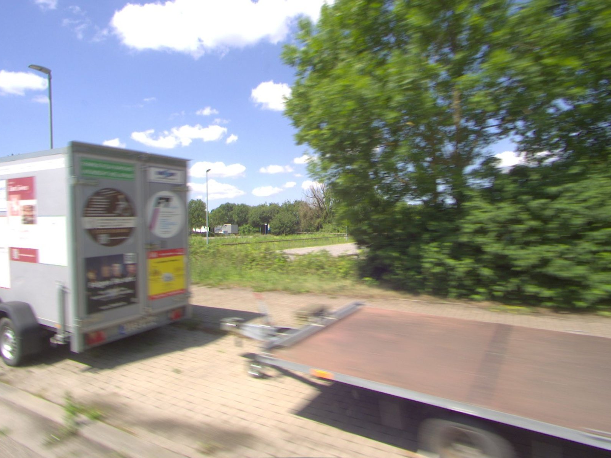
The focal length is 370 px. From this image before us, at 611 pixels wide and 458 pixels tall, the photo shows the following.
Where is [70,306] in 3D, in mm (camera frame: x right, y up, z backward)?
(-2467, -784, -3900)

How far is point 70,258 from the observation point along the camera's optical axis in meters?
3.91

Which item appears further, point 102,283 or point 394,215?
point 394,215

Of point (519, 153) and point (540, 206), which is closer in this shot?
point (540, 206)

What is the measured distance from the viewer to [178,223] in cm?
504

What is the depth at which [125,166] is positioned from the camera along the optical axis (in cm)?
436

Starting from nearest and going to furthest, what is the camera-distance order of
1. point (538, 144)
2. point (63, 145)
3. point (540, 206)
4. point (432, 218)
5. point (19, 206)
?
point (63, 145) → point (19, 206) → point (540, 206) → point (432, 218) → point (538, 144)

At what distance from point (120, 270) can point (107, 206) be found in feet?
2.37

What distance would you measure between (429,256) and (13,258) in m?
6.27

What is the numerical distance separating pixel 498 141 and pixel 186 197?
25.2 feet

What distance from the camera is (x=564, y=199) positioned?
6854 mm

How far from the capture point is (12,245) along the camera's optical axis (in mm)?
4513

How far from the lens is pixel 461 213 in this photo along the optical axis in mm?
8092

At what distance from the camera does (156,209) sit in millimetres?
4752

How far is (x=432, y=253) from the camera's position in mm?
6698

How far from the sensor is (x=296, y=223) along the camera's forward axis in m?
66.3

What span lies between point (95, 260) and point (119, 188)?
0.83m

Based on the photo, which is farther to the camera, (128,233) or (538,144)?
(538,144)

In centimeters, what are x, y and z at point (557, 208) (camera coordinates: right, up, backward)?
(383, 29, -574)

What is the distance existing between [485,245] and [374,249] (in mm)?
2418

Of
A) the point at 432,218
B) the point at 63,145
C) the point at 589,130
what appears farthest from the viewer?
the point at 589,130

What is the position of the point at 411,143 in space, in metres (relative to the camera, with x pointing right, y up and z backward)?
(1.82, 1.41, -6.50)

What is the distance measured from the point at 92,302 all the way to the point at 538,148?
37.2 ft
